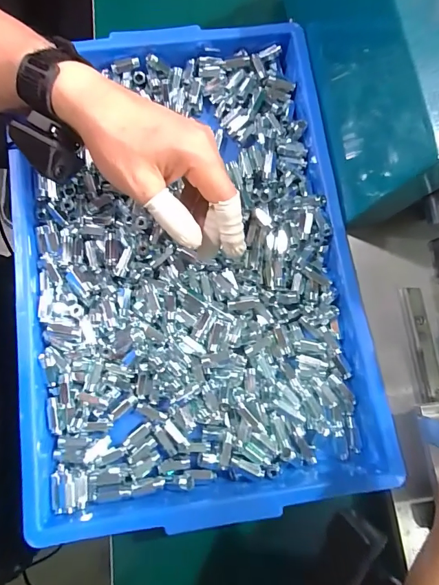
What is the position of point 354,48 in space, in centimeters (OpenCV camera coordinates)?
(13.6, -25.1, 39.2)

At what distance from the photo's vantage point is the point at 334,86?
0.387m

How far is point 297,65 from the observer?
38.7 centimetres

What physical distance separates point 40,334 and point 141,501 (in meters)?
0.158

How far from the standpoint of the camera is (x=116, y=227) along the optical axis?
0.347 m

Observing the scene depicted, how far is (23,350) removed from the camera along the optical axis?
31.1 cm

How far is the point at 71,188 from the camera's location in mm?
344

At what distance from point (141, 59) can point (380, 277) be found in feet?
1.100

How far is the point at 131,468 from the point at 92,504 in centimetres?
3.9

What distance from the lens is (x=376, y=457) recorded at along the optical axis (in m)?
0.350

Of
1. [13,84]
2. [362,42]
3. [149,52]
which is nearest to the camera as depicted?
[13,84]

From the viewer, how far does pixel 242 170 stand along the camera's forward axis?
375 mm

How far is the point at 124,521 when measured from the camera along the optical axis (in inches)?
11.84

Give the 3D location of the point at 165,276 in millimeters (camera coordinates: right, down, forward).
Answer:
(-51, -18, 358)

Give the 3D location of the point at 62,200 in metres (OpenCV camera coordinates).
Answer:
(-0.145, -0.087, 0.341)

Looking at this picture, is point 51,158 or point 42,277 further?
point 42,277

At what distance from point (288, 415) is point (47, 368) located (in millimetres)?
206

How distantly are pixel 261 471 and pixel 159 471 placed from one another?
8.4 centimetres

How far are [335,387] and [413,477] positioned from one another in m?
0.089

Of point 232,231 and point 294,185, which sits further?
point 294,185

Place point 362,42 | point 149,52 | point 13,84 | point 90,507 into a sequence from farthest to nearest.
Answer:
point 362,42
point 149,52
point 90,507
point 13,84

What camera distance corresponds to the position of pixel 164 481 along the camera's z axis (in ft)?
1.104

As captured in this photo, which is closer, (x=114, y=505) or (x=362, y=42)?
(x=114, y=505)
